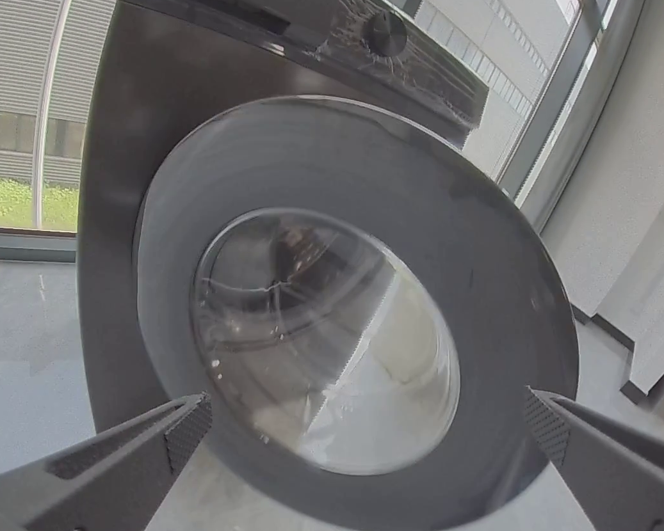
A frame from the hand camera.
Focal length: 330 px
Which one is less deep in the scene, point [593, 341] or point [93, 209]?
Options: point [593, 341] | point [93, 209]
point [93, 209]

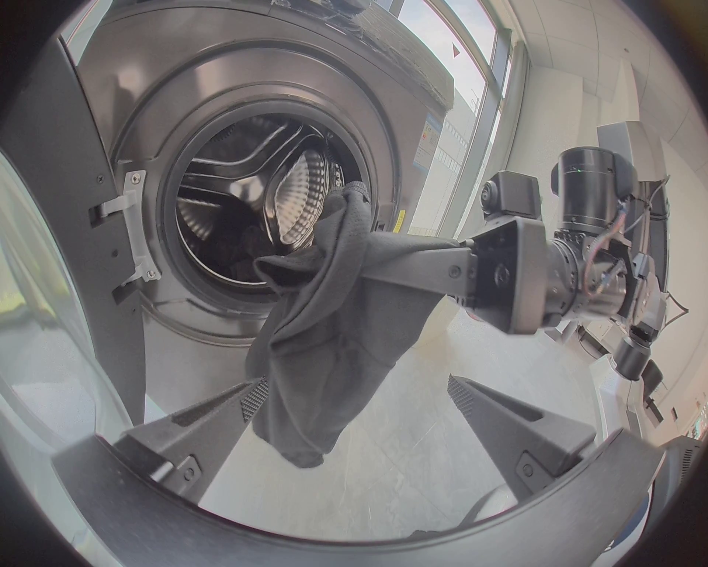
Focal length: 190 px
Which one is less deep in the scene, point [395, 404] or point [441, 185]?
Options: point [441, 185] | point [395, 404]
point [395, 404]

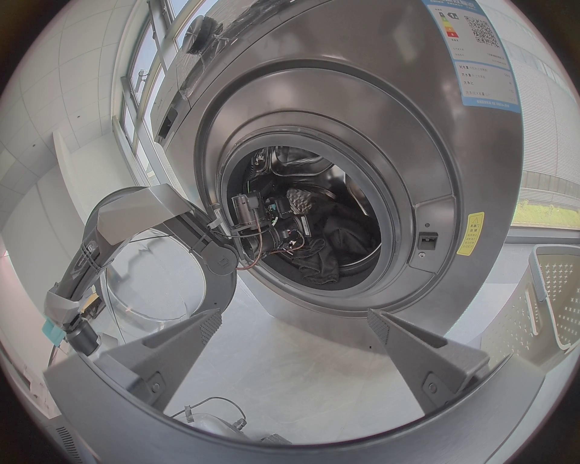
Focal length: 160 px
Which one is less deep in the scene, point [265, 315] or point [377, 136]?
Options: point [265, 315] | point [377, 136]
point [377, 136]

